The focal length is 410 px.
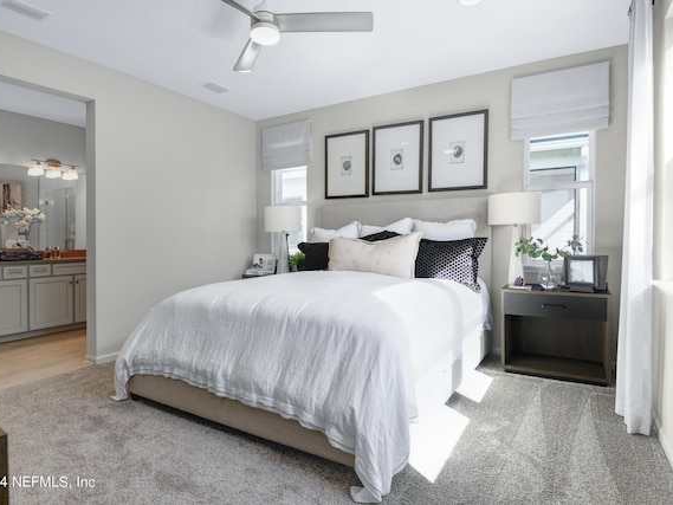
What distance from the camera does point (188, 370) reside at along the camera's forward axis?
223cm

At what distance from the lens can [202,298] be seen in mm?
2372

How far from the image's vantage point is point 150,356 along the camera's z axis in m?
2.40

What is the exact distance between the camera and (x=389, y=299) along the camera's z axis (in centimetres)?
212

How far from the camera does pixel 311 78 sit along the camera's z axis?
387 centimetres

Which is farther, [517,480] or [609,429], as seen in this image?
[609,429]

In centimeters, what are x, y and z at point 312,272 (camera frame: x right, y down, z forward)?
(-18, 16, 322)

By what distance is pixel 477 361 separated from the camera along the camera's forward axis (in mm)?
3131

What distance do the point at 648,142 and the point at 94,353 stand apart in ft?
14.1

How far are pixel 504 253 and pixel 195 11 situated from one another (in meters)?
3.06

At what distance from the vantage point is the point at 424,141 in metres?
4.04

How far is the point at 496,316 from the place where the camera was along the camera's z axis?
3.65 m

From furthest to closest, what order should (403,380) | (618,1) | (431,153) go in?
1. (431,153)
2. (618,1)
3. (403,380)

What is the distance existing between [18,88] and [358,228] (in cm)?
360

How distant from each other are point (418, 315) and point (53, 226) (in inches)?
198

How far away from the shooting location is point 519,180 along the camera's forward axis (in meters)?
3.56

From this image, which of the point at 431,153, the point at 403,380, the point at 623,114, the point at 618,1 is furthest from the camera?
the point at 431,153

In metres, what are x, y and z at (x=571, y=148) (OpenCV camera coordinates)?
(1.99, -0.88, 3.41)

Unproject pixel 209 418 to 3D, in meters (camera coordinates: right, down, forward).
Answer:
(-0.68, 0.89, 2.21)

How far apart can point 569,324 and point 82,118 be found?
579cm

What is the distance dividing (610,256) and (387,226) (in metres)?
1.85

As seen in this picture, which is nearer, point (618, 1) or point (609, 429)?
point (609, 429)

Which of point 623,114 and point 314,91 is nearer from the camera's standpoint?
point 623,114
